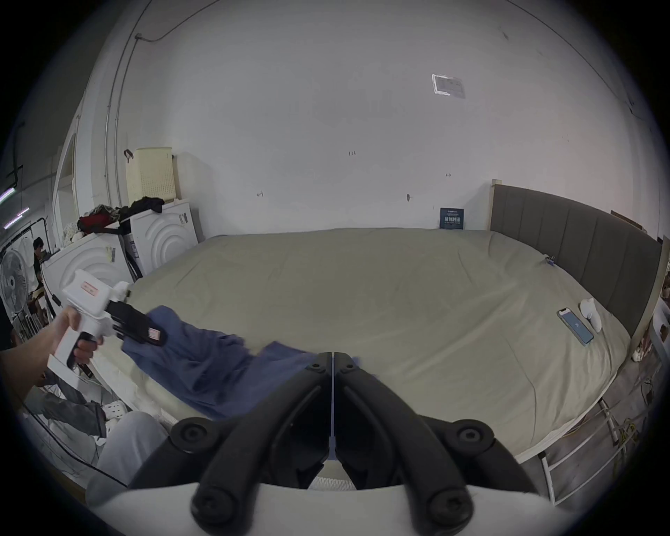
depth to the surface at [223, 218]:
1348 millimeters.
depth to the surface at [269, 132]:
1056 millimeters.
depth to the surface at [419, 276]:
568 millimeters.
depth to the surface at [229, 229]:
1381 millimeters.
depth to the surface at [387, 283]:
550 millimeters.
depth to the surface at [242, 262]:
773 millimeters.
